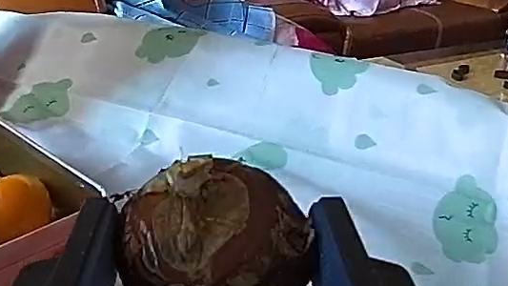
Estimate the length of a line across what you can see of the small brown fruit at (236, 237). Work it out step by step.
Real size: about 3.7 cm
Edge pixels: (123, 281), (301, 213)
Apparent size = sqrt((301 - 123)^2 + (281 - 213)^2) = 191 px
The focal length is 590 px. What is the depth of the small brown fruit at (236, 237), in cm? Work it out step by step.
Distance from the camera = focal length * real size / apparent size = 590 * 3.7 / 191 = 11.4 cm
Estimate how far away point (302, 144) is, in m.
0.386
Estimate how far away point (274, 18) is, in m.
1.665
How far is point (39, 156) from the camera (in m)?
0.294
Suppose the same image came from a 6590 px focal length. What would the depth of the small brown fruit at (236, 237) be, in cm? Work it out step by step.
Distance from the camera = focal length * real size / apparent size = 6590 * 3.7 / 191 = 127.7 cm
